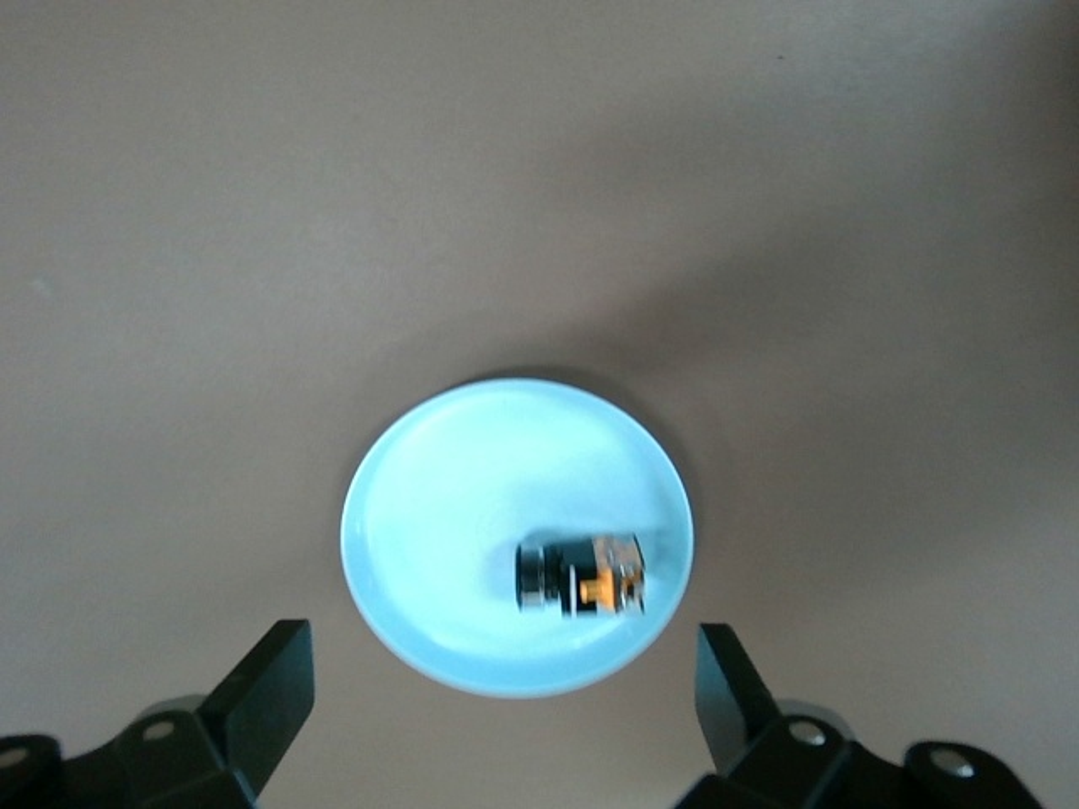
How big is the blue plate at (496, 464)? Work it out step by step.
True span: about 18.5 cm
Opposite edges: (343, 538), (692, 538)
Apparent span = 692 - 343 = 349 px
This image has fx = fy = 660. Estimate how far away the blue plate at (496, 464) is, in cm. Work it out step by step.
Distance = focal length * true span / apparent span = 660 * 18.5 / 349 = 35.0 cm
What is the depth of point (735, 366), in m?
0.335
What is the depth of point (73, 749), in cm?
40.0
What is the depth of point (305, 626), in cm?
15.0
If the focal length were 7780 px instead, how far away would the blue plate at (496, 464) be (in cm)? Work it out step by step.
Distance = focal length * true span / apparent span = 7780 * 18.5 / 349 = 412.4 cm
